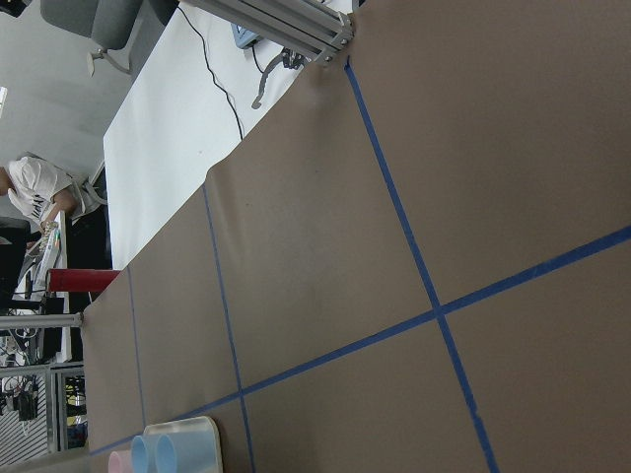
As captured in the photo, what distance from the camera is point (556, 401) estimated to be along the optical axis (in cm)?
38.7

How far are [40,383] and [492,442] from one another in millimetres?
1935

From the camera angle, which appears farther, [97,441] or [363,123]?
[97,441]

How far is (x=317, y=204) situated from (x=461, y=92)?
24.0 centimetres

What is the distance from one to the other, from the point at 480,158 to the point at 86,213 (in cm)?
244.3

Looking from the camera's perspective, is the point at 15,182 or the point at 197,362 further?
the point at 15,182

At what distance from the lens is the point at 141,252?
108.3 cm

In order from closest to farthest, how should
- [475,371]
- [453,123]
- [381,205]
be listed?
1. [475,371]
2. [453,123]
3. [381,205]

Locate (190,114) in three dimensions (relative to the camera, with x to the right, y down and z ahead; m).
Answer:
(-0.325, -0.311, 1.178)

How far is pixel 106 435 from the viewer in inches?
45.64

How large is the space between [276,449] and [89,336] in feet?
2.928

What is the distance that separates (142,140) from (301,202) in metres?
0.944

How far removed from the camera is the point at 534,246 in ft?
1.348

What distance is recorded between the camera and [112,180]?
158.2 centimetres

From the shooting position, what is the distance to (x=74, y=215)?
241.5cm

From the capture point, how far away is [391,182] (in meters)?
0.537

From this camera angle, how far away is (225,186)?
2.671ft

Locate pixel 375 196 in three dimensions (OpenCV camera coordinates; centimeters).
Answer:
(7.1, -4.7, 55.5)

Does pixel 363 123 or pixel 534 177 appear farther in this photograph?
pixel 363 123

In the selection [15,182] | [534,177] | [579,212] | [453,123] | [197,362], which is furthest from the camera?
[15,182]

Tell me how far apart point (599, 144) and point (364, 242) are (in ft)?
0.885

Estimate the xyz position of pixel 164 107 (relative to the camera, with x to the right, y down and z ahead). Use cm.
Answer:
(-43.7, -36.5, 130.7)

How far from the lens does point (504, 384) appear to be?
0.422 m
